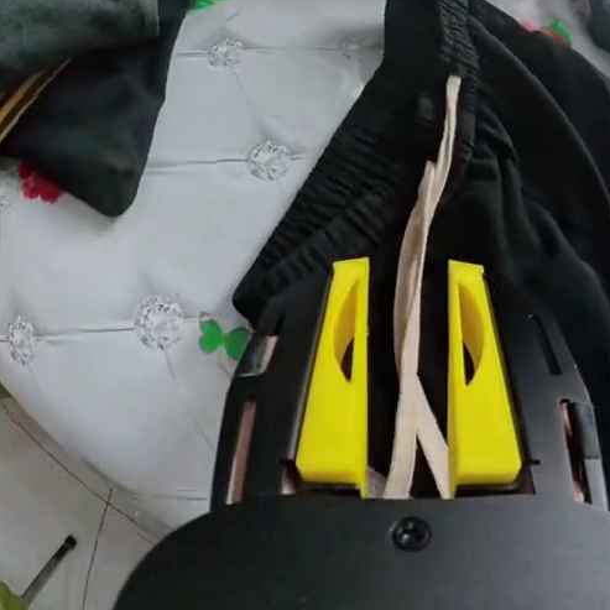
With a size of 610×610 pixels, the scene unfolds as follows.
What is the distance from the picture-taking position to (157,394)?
21.0 centimetres

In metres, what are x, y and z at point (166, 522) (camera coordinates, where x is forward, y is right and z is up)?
(0.208, -0.102, -0.143)

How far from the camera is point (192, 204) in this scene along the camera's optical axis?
232 mm

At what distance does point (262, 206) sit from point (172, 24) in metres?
0.188

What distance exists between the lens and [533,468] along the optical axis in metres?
0.054

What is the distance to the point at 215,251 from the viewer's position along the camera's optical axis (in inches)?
8.94

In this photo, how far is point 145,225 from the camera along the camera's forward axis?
228mm

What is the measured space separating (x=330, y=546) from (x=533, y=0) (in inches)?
22.99

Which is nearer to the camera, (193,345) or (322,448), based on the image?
(322,448)

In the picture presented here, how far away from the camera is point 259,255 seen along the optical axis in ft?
0.724

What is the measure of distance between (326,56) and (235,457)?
0.300 metres

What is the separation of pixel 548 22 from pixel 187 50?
440 mm

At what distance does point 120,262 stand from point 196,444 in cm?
12.2

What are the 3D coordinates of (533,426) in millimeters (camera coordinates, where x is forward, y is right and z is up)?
(60, 46, -28)

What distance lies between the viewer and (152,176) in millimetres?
234

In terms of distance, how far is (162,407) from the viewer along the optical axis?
209mm

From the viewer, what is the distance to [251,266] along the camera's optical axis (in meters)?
0.220

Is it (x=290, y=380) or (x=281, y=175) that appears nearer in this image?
(x=290, y=380)

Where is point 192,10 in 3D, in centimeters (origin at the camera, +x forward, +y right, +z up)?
(25.6, -13.1, 26.3)

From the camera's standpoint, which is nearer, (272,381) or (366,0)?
(272,381)

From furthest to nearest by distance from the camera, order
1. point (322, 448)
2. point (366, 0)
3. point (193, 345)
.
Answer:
1. point (366, 0)
2. point (193, 345)
3. point (322, 448)

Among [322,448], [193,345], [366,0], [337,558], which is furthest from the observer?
[366,0]

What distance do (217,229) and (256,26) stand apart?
19.4 cm
